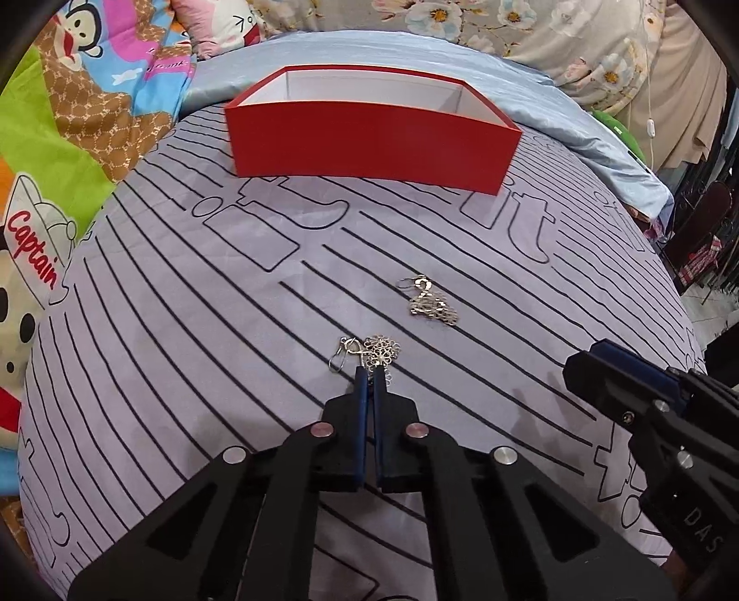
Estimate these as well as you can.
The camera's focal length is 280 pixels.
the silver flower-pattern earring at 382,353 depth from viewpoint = 0.137 m
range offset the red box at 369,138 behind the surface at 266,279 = 0.029 m
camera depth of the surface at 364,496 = 0.098 m
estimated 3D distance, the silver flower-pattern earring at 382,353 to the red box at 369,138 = 0.150 m
